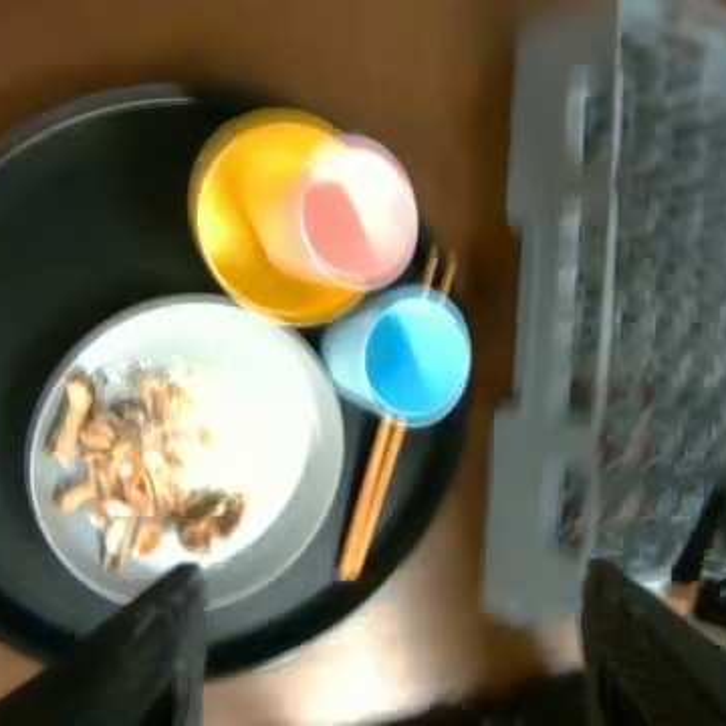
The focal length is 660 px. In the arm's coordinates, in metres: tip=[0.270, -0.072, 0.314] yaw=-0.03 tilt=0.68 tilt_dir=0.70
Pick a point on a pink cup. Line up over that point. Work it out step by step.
Pink cup: pixel (341, 232)
Going straight down, the gripper lands at: (104, 406)
Offset right in the picture ≈ 0.110 m
Offset up in the picture ≈ 0.098 m
Picture right, in the arm's axes = (cos(yaw), sin(yaw)) = (cos(-0.03), sin(-0.03)) = (1.000, -0.030)
Picture up, in the arm's axes = (-sin(yaw), cos(yaw)) = (0.030, 1.000)
Move = offset right * picture right + offset up * picture up = 0.110 * (1.000, -0.030) + 0.098 * (0.030, 1.000) = (0.113, 0.095) m
Target = tip + move = (0.270, -0.072) + (0.113, 0.095) = (0.383, 0.023) m
Length of the move = sqrt(0.113^2 + 0.095^2) = 0.148 m
Lined up before the move (within 0.02 m)? 0.148 >= 0.02, so no
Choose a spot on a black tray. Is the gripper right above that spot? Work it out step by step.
Black tray: pixel (55, 243)
Going straight down, the gripper lands at: (104, 406)
Offset right in the picture ≈ -0.025 m
Offset up in the picture ≈ 0.092 m
Picture right, in the arm's axes = (cos(yaw), sin(yaw)) = (cos(-0.03), sin(-0.03)) = (1.000, -0.030)
Picture up, in the arm's axes = (-sin(yaw), cos(yaw)) = (0.030, 1.000)
Move = offset right * picture right + offset up * picture up = -0.025 * (1.000, -0.030) + 0.092 * (0.030, 1.000) = (-0.022, 0.093) m
Target = tip + move = (0.270, -0.072) + (-0.022, 0.093) = (0.248, 0.021) m
Length of the move = sqrt((-0.022)^2 + 0.093^2) = 0.096 m
Lined up (within 0.02 m)? 0.096 >= 0.02, so no
